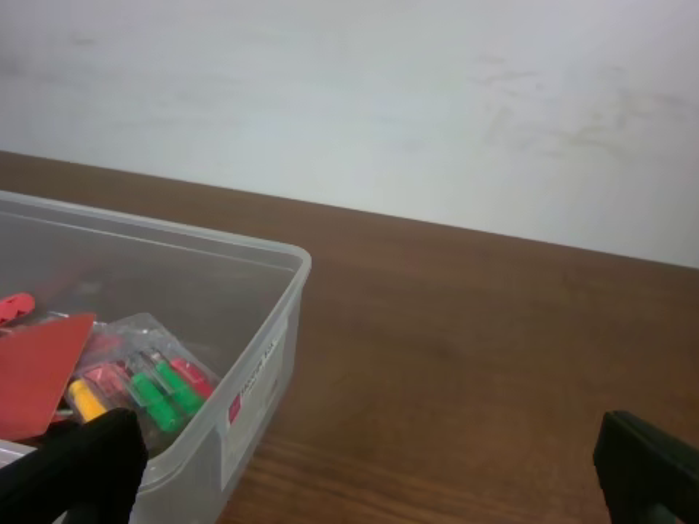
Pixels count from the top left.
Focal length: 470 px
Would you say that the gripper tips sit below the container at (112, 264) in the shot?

Yes.

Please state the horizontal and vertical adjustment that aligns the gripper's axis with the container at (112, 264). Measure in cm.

Move 19.1 centimetres left and 7.6 centimetres down.

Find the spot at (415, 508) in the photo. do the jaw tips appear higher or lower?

In the photo, the jaw tips appear higher than the spot at (415, 508).

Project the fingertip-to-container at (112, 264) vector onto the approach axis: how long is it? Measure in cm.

24.3 centimetres along the approach axis.

